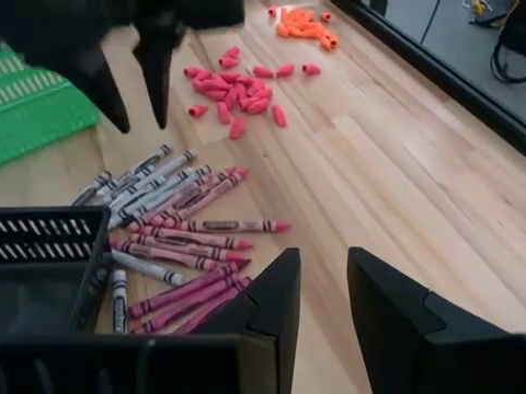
1. Which of the two, the green tray located at column 16, row 107 or the black basket located at column 26, row 267, is farther from the gripper's fingertips right now?
the green tray
2. Looking at the image, are the gripper's fingertips to the left or to the right of the thin crayon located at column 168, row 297?
right
3. To get the thin crayon onto the green tray located at column 16, row 107, is the required image direction down or up?
up
